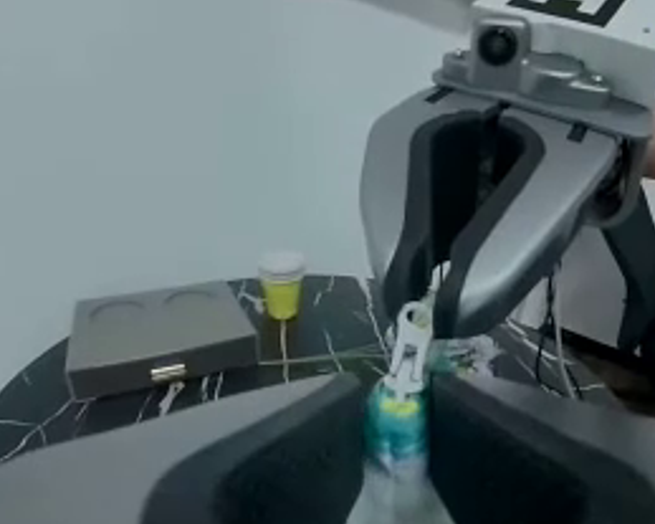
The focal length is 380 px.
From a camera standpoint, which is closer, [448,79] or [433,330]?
[433,330]

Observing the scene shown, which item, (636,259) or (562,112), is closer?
(562,112)

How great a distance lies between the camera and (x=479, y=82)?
0.145 meters

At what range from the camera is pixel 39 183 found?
1.684ft

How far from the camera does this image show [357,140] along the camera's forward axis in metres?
0.861

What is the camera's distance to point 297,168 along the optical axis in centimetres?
78.6

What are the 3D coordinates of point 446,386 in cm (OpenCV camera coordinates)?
(3.2, 3.5, 10.1)

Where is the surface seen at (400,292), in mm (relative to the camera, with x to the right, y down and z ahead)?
(19, 8, 98)

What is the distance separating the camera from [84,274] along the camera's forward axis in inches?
23.60

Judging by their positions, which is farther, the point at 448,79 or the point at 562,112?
the point at 448,79

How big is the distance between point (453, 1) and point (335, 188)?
2.223 feet

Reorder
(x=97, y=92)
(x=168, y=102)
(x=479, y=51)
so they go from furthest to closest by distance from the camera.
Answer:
(x=168, y=102), (x=97, y=92), (x=479, y=51)

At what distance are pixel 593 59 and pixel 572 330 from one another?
197.0cm

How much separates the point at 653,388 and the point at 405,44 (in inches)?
62.02

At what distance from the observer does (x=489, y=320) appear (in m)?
0.095

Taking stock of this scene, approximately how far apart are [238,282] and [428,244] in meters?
0.698

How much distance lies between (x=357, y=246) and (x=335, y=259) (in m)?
0.075

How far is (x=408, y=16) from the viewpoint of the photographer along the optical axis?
0.825 metres

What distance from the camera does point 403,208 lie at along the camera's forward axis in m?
0.109

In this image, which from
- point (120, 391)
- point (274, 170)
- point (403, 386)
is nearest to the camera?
point (403, 386)

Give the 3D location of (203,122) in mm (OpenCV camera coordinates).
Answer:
(-223, -237, 636)

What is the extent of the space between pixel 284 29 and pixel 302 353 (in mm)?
588

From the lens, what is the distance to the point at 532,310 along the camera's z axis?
166.6 centimetres
